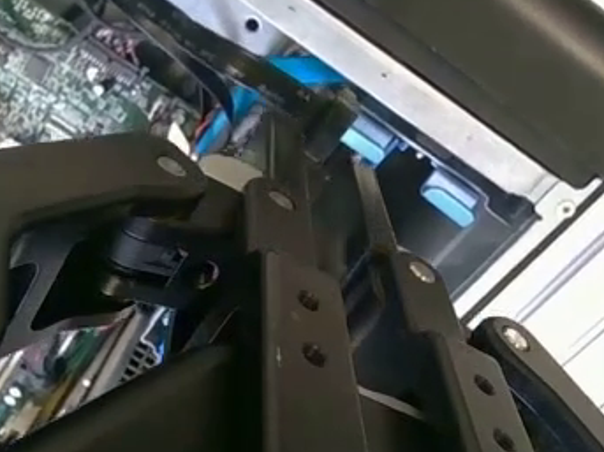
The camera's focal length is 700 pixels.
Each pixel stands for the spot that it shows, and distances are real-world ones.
the point at (46, 41) to the point at (361, 217) dist ... 0.248 meters.
foreground pick, the point at (361, 217) vs the point at (90, 320) ... The point at (90, 320).
dist the point at (90, 320) to the point at (599, 157) ... 0.132 meters.
distance the point at (532, 2) to the point at (493, 275) ... 0.077 meters.
distance camera to the point at (532, 2) ... 0.167 meters.
depth reading for the point at (441, 76) ... 0.175 meters.
closer to viewer the point at (599, 157) vs the point at (46, 41) ... The point at (599, 157).
the point at (493, 275) z-depth ... 0.202 meters.
